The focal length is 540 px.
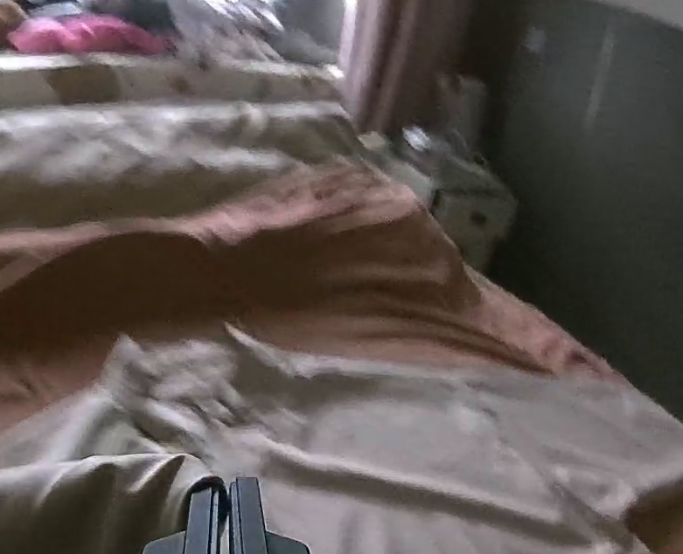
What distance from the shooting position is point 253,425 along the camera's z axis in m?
0.505

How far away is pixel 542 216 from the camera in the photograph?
166.6cm

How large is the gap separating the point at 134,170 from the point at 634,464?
2.798 ft

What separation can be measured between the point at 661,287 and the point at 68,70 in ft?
5.582

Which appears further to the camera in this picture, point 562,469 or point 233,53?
point 233,53

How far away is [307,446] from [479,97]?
151.7 centimetres

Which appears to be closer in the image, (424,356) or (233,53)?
(424,356)

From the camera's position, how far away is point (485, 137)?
180.7 centimetres

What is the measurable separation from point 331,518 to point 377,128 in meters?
1.364

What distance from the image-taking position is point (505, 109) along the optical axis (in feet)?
5.672

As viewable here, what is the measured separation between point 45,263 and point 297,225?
35.3 cm

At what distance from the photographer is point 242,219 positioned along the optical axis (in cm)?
74.8

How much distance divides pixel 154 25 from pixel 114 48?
0.515 feet

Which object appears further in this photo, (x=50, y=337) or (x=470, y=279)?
(x=470, y=279)

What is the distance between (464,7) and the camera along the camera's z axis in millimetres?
1703

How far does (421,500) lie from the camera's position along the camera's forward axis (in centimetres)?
47.0

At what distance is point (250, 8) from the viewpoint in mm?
1615

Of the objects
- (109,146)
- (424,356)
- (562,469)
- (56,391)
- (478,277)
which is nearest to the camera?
(56,391)

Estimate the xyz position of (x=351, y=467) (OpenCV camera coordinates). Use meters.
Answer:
(0.014, 0.177, 0.483)

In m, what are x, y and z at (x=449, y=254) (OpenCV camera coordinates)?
(0.178, -0.039, 0.871)

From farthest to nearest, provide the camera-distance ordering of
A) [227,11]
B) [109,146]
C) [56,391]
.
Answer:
1. [227,11]
2. [109,146]
3. [56,391]

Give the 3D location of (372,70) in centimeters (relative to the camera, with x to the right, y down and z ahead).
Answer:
(12.1, -63.7, 157.4)

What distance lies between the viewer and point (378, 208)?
86.8 cm
